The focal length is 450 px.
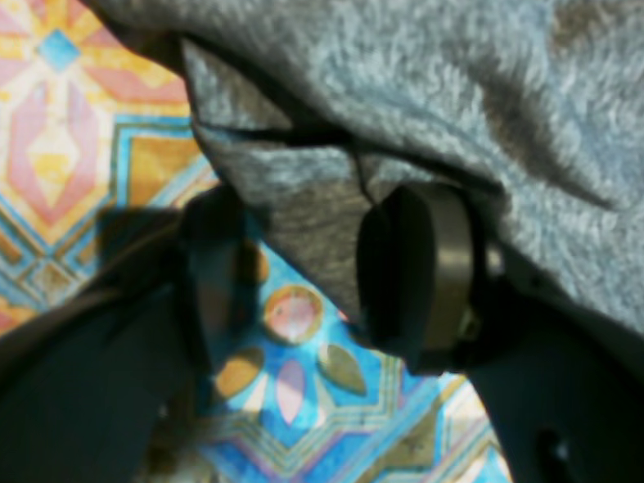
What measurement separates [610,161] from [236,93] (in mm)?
103

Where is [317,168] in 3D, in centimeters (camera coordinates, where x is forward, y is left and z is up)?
(10.4, 0.1, 1.7)

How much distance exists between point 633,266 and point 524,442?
80 millimetres

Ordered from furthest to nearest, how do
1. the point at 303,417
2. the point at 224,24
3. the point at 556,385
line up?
1. the point at 303,417
2. the point at 224,24
3. the point at 556,385

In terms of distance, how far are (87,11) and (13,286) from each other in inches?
2.67

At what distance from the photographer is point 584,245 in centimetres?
12.5

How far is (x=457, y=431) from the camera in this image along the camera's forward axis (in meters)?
0.131

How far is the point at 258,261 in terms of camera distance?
4.41 inches

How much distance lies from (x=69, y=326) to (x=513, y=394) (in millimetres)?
75

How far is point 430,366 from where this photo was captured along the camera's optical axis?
0.091 m

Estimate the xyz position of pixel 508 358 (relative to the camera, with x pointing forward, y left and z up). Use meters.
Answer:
(0.081, -0.035, -0.022)

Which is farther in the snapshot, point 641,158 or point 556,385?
point 641,158

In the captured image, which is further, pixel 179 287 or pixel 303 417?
pixel 303 417

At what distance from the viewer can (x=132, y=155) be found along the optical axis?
4.33 inches

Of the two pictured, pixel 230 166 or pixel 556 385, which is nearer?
pixel 556 385

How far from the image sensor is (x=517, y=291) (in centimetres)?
7.7

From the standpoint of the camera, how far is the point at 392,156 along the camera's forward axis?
106 mm

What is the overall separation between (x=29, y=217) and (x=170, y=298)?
5.2cm

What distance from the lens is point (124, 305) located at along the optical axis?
0.073 m

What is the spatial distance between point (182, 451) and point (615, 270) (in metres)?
0.132

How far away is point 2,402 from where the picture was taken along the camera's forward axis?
54 mm

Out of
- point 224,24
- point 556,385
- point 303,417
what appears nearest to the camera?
point 556,385

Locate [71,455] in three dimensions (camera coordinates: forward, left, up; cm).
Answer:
(6.6, 3.7, -3.1)
